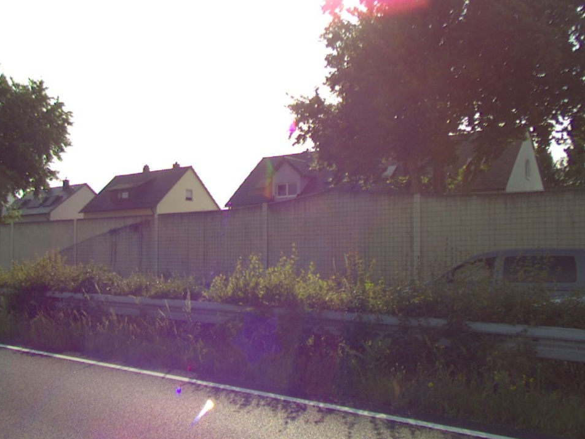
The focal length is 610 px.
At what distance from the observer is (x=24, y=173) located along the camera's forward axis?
42961 mm

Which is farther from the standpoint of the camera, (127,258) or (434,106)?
(127,258)

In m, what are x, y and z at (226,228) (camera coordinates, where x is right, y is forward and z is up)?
(-2.70, 24.49, -0.36)

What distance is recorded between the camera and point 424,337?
22.6 ft

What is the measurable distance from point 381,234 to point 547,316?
47.3ft

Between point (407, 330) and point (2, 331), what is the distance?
6.96 metres

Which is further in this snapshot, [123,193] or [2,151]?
[123,193]

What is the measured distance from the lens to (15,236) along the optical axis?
33.1 m

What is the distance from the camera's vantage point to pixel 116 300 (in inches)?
383

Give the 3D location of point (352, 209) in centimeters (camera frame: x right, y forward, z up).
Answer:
(198, 2133, 31)

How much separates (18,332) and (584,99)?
1939cm

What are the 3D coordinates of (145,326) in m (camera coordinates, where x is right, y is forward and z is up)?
(-2.26, 9.15, -1.59)

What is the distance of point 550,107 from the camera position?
73.2ft

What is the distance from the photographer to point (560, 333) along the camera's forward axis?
6.19m

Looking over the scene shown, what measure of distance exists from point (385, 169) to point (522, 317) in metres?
16.9

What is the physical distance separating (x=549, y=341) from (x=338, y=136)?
1780cm

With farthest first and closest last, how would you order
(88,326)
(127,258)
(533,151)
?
(127,258) → (533,151) → (88,326)

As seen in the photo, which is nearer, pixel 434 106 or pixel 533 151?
pixel 434 106

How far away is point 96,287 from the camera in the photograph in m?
10.3

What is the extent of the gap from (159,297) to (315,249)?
13.2 meters

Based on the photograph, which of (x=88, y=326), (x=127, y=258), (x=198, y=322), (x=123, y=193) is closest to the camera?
(x=198, y=322)

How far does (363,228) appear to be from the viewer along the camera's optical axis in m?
21.1

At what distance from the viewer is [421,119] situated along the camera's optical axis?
21445 millimetres
